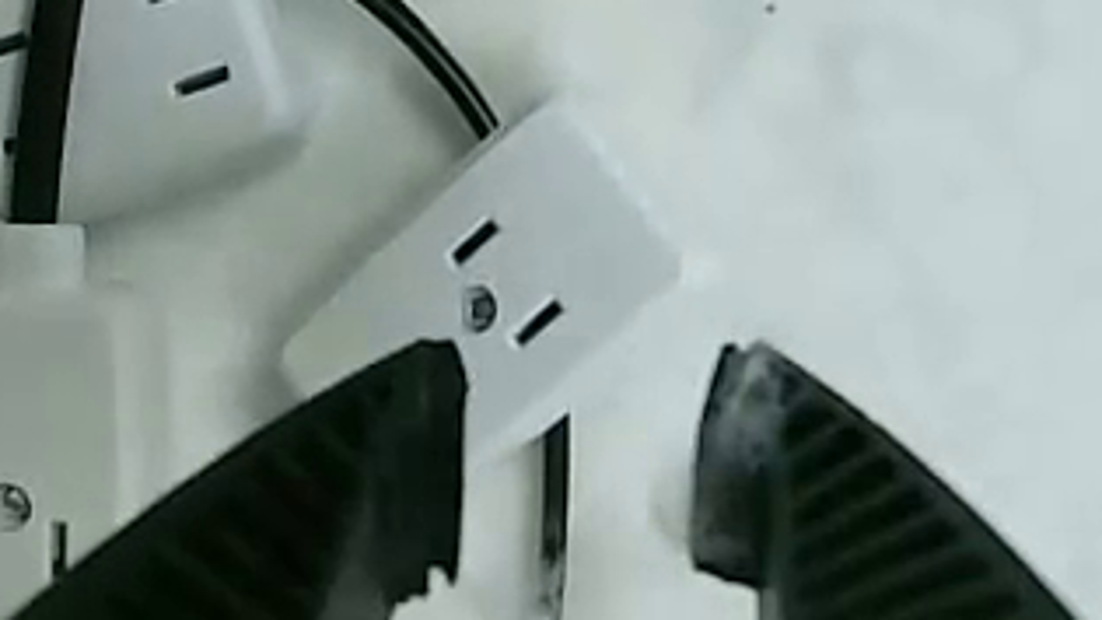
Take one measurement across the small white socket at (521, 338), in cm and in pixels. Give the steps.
Physical size ≈ 2.8 cm
Endpoints: (410, 224), (583, 402)
Size in pixels = √((583 - 410)² + (402 - 224)²) = 248 px
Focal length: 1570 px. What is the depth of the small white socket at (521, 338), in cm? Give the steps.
Distance from the camera = focal length · physical size / size in pixels = 1570 · 2.8 / 248 = 17.7 cm
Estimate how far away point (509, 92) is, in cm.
20.1
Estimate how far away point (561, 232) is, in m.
0.173
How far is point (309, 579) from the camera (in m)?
0.106
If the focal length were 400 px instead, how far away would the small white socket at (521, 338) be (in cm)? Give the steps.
Distance from the camera = focal length · physical size / size in pixels = 400 · 2.8 / 248 = 4.5 cm
